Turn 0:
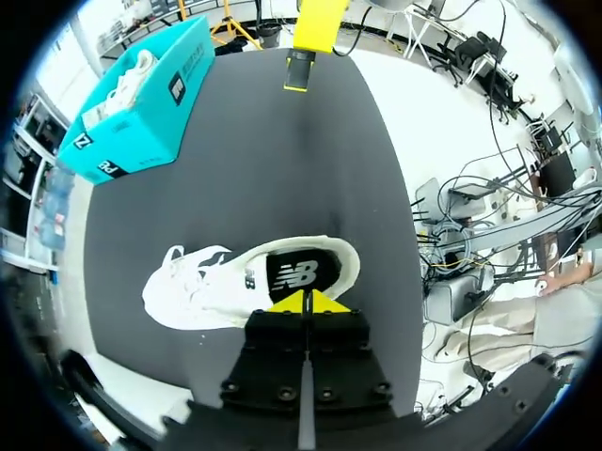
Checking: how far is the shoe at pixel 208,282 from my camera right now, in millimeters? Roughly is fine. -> Approximately 181 millimetres.
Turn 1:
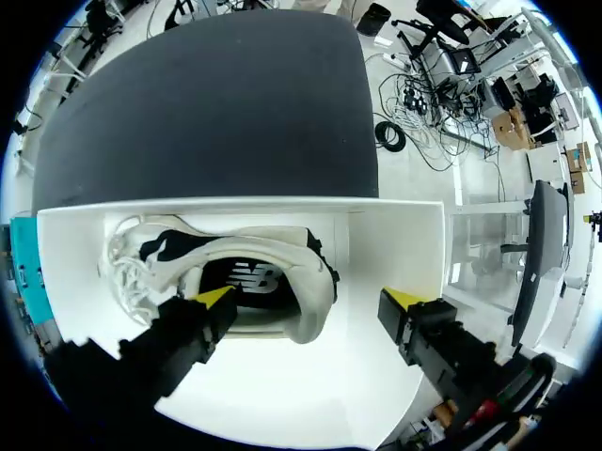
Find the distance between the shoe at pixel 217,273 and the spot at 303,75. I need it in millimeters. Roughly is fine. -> Approximately 259 millimetres.
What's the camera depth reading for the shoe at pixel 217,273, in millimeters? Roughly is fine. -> Approximately 163 millimetres.
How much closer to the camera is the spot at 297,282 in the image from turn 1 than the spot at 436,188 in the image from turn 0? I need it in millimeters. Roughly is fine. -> 714 millimetres.
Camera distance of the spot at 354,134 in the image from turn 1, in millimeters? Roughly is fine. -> Approximately 221 millimetres.
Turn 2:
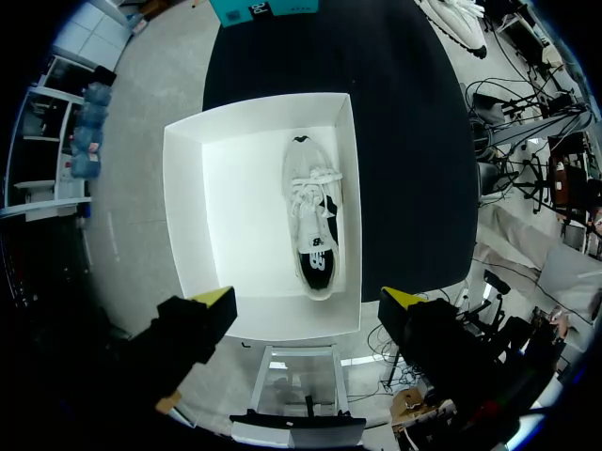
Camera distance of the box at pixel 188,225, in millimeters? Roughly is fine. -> Approximately 331 millimetres.
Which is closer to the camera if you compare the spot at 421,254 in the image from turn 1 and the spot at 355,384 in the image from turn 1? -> The spot at 421,254 in the image from turn 1.
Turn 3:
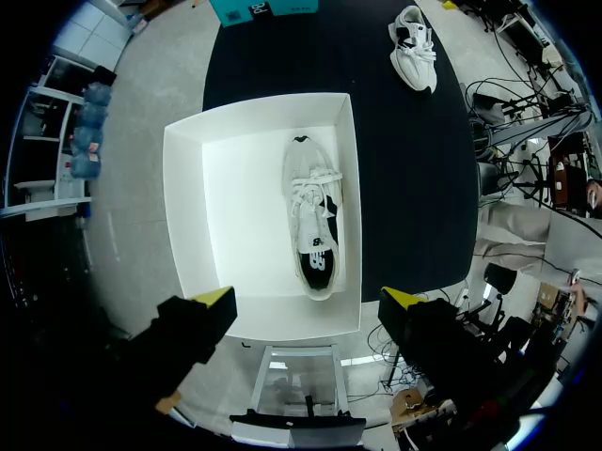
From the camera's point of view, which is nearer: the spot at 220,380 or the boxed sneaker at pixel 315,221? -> The boxed sneaker at pixel 315,221.
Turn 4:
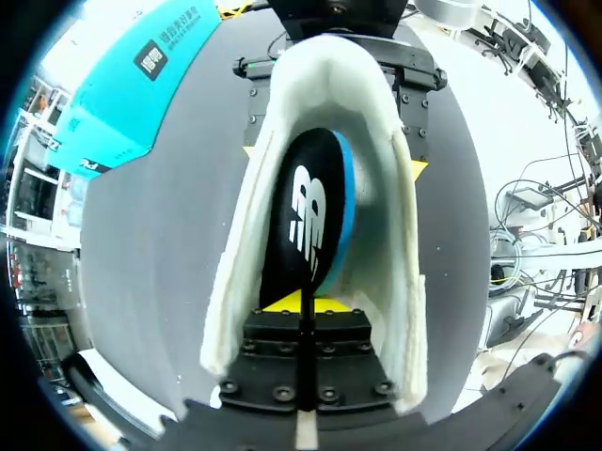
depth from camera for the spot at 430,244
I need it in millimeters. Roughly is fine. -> Approximately 146 millimetres.
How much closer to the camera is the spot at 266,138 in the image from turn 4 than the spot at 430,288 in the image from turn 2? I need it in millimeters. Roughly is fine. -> 340 millimetres.
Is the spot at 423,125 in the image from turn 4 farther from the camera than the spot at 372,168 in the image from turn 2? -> Nope.
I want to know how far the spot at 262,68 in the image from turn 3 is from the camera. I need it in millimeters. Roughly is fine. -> Approximately 362 millimetres.
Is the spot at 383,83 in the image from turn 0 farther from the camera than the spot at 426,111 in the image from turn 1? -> Yep.
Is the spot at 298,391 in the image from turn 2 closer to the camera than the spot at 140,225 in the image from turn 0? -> Nope.
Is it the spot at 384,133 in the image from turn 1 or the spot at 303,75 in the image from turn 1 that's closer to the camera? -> The spot at 303,75 in the image from turn 1.
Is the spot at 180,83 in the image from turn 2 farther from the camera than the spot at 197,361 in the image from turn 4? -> Yep.
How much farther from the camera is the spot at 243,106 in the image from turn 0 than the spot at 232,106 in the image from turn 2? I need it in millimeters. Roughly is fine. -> 90 millimetres.
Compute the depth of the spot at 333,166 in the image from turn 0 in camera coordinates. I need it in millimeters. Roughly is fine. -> Approximately 314 millimetres.
